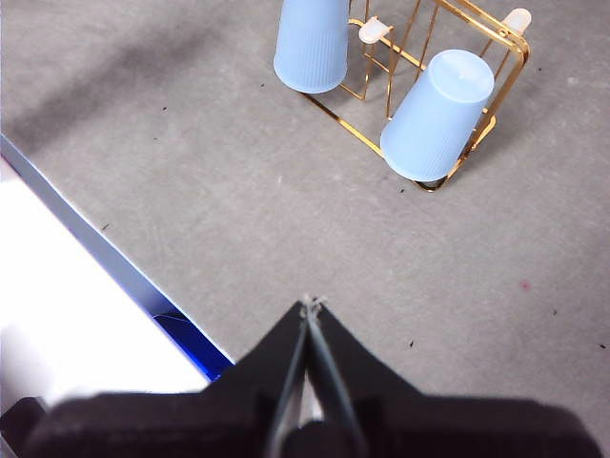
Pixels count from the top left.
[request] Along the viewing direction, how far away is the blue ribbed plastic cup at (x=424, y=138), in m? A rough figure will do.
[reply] ~0.39 metres.
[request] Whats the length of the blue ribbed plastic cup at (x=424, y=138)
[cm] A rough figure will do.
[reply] ~12 centimetres.
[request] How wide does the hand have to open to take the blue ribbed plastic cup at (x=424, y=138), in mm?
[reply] ~66 millimetres.
